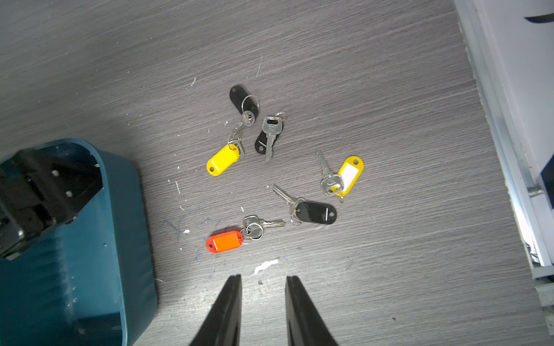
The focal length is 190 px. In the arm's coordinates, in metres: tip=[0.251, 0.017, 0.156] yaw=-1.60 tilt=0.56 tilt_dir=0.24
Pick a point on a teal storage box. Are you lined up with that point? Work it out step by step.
Teal storage box: at (78, 290)
Spot straight below the gripper: (290, 226)
Offset right in the image ≈ -0.297 m
Offset up in the image ≈ -0.090 m
Image right, in the arm's axes = (cos(yaw), sin(yaw)) = (cos(-1.60), sin(-1.60)) = (-0.029, -1.000)
Image up, in the arm's axes = (-sin(yaw), cos(yaw)) = (1.000, -0.029)
Move = offset right × image right + offset up × image up = -0.297 × (-0.029, -1.000) + (-0.090) × (1.000, -0.029) = (-0.081, 0.300) m
Goal = tip + move = (0.251, 0.017) + (-0.081, 0.300) = (0.170, 0.317) m
Distance to move = √((-0.081)² + 0.300²) = 0.311 m
Lined up (within 0.02 m)? 0.311 ≥ 0.02, so no
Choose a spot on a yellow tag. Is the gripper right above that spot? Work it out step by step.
Yellow tag: at (226, 157)
Spot straight below the gripper: (290, 226)
Offset right in the image ≈ -0.082 m
Offset up in the image ≈ 0.082 m
Image right, in the arm's axes = (cos(yaw), sin(yaw)) = (cos(-1.60), sin(-1.60)) = (-0.029, -1.000)
Image up, in the arm's axes = (-sin(yaw), cos(yaw)) = (1.000, -0.029)
Move = offset right × image right + offset up × image up = -0.082 × (-0.029, -1.000) + 0.082 × (1.000, -0.029) = (0.084, 0.080) m
Goal = tip + move = (0.251, 0.017) + (0.084, 0.080) = (0.335, 0.097) m
Distance to move = √(0.084² + 0.080²) = 0.116 m
Lined up (within 0.02 m)? 0.116 ≥ 0.02, so no
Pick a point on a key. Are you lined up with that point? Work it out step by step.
Key: at (272, 126)
Spot straight below the gripper: (290, 226)
Offset right in the image ≈ -0.022 m
Offset up in the image ≈ 0.118 m
Image right, in the arm's axes = (cos(yaw), sin(yaw)) = (cos(-1.60), sin(-1.60)) = (-0.029, -1.000)
Image up, in the arm's axes = (-sin(yaw), cos(yaw)) = (1.000, -0.029)
Move = offset right × image right + offset up × image up = -0.022 × (-0.029, -1.000) + 0.118 × (1.000, -0.029) = (0.119, 0.019) m
Goal = tip + move = (0.251, 0.017) + (0.119, 0.019) = (0.370, 0.036) m
Distance to move = √(0.119² + 0.019²) = 0.121 m
Lined up (within 0.02 m)? 0.121 ≥ 0.02, so no
